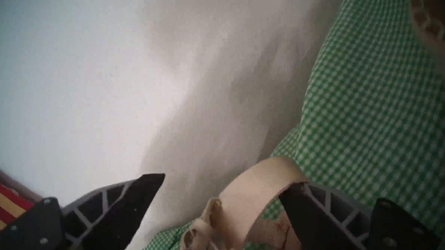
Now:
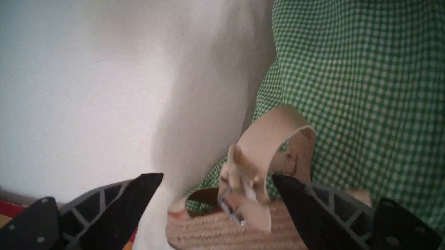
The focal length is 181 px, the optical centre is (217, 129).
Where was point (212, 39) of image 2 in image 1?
[236, 73]
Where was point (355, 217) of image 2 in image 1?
on the gripper
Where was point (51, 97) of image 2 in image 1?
[54, 95]
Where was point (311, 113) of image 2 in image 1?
hidden
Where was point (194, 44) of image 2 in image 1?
[213, 75]
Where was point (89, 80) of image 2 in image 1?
[92, 88]
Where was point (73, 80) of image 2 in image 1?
[76, 83]
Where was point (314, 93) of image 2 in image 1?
hidden
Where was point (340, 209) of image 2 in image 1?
on the gripper
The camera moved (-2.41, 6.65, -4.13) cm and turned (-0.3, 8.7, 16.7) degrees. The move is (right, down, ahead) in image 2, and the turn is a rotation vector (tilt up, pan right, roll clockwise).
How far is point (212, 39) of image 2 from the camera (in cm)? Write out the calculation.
In image 1: (236, 73)
Lens distortion: small
Corrected for the turn = (236, 73) rotated by (0.3, -8.7, -16.7) degrees = (192, 73)
Disparity in y = 73 - 39 = 34 px
Pixels from centre = 73 - 129 = -56 px
Depth = (focal length · move down - pixels from centre · move ahead) / disparity = (181 · 6.65 - (-56) · (-4.13)) / 34 = (1203.65 - 231.28) / 34 = 972.37 / 34 = 28.6 cm
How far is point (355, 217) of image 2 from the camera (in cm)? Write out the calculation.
In image 1: it moves with the camera, so can't triangulate
Estimated depth ≈ 6.1 cm
